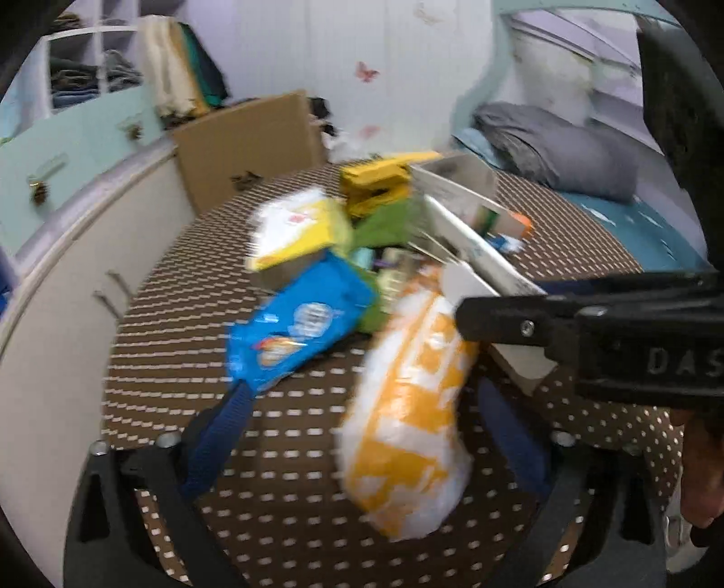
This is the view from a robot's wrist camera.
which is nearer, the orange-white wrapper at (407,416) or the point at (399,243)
The orange-white wrapper at (407,416)

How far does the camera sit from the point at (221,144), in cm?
Approximately 68.5 cm

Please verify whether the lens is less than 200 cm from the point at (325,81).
Yes

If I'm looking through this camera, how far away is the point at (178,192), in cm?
Approximately 72.4 cm

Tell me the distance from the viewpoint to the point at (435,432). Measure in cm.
Approximately 9.0 cm

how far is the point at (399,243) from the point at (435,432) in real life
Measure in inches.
Approximately 6.1 in

